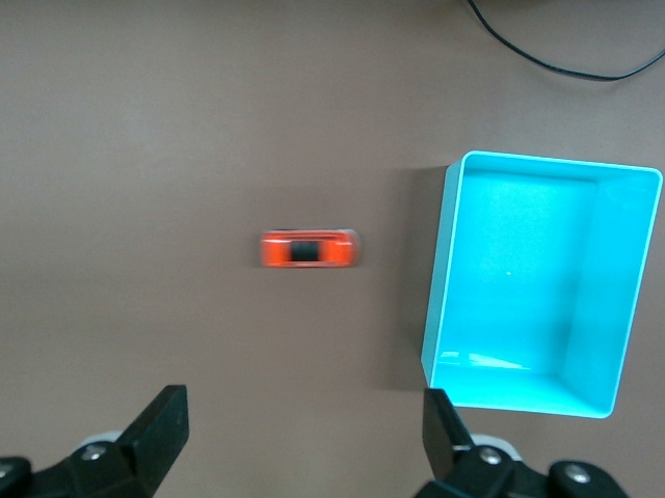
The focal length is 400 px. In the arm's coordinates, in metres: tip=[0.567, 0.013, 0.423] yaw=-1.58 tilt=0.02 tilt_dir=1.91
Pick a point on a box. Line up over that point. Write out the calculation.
Box: at (441, 291)
Spot straight below the gripper: (328, 261)
Gap right in the image: about 0.144 m
Gap up in the image: about -0.036 m
Image right, in the arm's axes = (cos(yaw), sin(yaw)) = (cos(-1.58), sin(-1.58)) = (-0.009, -1.000)
Image up, in the arm's axes = (-sin(yaw), cos(yaw)) = (1.000, -0.009)
Move = gap right * image right + gap up * image up = 0.144 * (-0.009, -1.000) + (-0.036) * (1.000, -0.009) = (-0.037, -0.144) m
Goal = tip + move = (0.567, 0.013) + (-0.037, -0.144) = (0.530, -0.131) m
Length of the move = sqrt((-0.037)^2 + (-0.144)^2) = 0.149 m
Lined up to begin with (within 0.02 m)? 0.149 >= 0.02, so no
